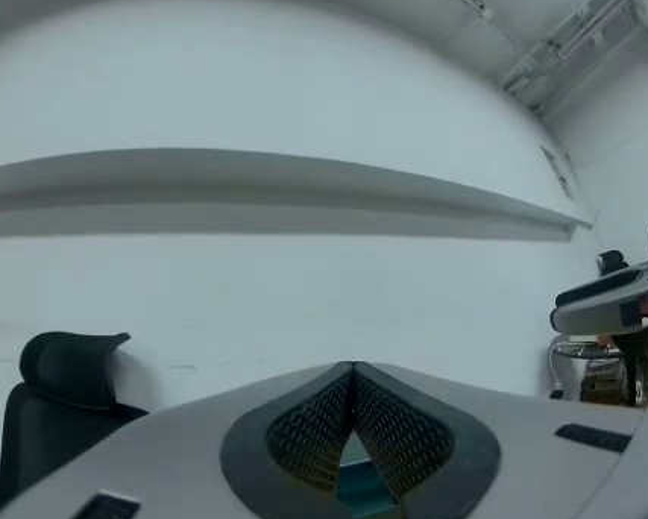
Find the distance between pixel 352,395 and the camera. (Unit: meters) About 0.103 meters from the camera.
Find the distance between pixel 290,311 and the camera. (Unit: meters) About 0.620 meters from the camera.
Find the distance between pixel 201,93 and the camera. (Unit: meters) About 0.559 meters from the camera.
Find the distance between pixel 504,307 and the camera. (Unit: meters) About 0.848 meters from the camera.
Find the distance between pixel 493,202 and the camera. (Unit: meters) About 0.920 meters from the camera.
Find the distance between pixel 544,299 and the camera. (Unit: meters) About 0.971 meters from the camera.
